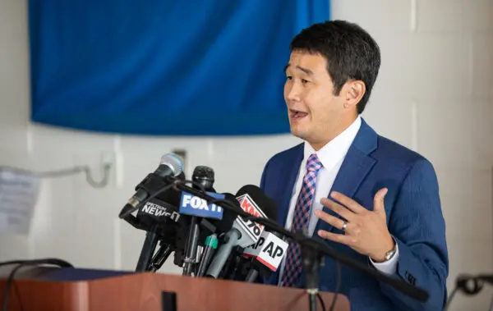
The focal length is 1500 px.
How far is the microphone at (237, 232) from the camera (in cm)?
236.0
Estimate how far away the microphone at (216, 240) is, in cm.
233.5
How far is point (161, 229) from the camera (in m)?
2.365
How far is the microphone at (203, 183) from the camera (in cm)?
230.7
